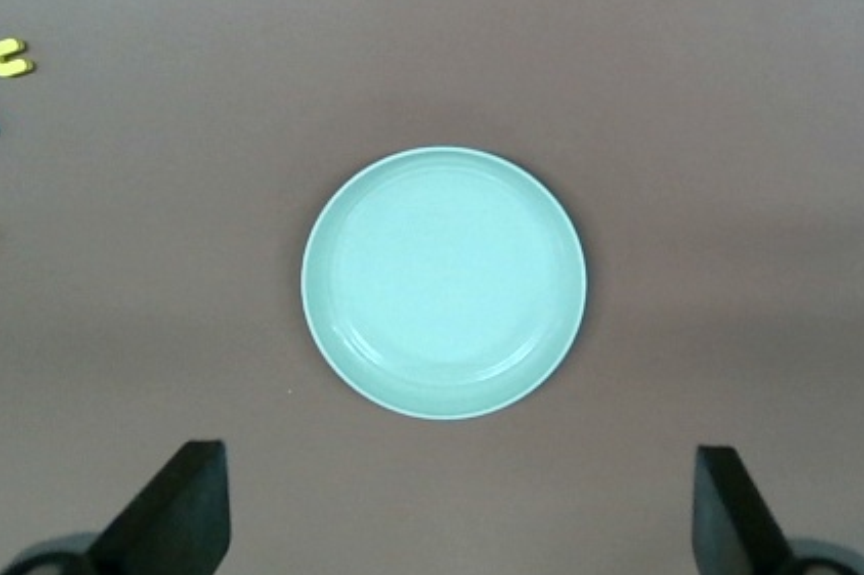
the round mint-green plate camera depth: 575 mm
breadth of the round mint-green plate: 200 mm
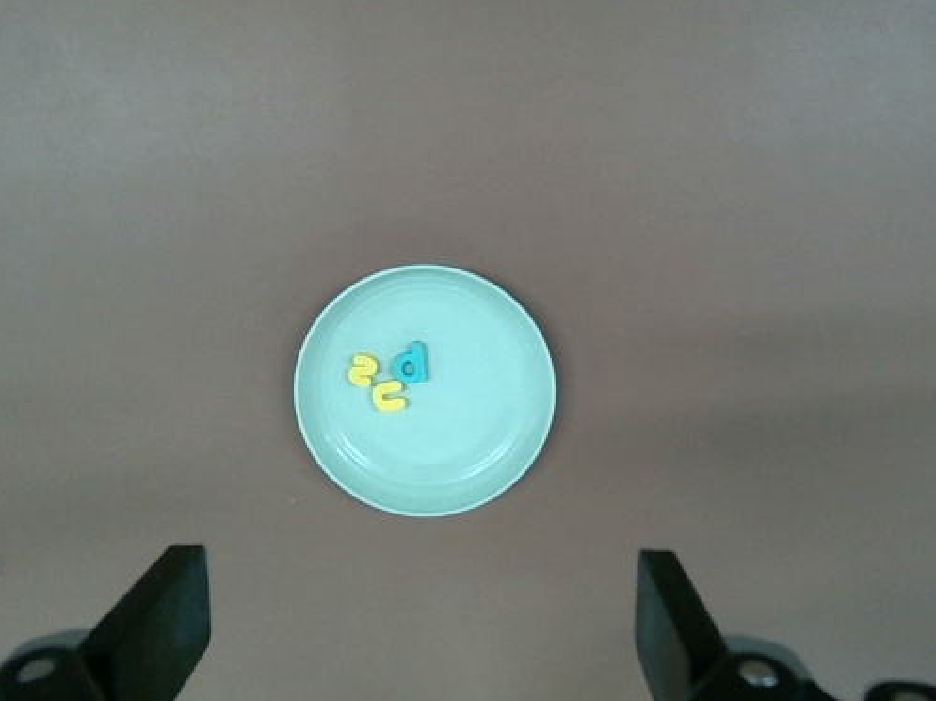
the round mint-green plate camera depth: 585 mm
